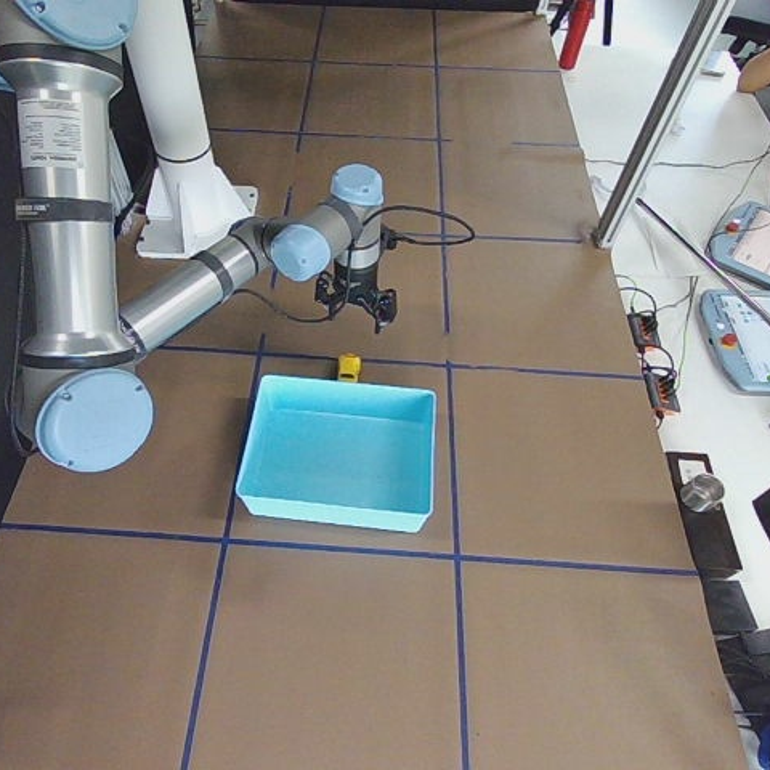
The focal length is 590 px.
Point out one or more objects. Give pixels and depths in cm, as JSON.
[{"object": "aluminium frame post", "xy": [703, 28], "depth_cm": 102.5}, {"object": "metal cylinder weight", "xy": [705, 491], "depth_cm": 109.2}, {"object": "red cylinder bottle", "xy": [579, 24], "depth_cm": 201.1}]
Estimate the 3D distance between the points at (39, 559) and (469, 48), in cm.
197.5
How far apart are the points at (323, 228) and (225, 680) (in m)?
0.690
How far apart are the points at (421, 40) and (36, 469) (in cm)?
184.6
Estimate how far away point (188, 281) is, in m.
0.844
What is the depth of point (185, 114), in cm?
119.6
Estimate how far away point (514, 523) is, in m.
1.040
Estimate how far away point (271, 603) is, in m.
0.962
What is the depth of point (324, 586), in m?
0.979
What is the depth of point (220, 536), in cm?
102.9
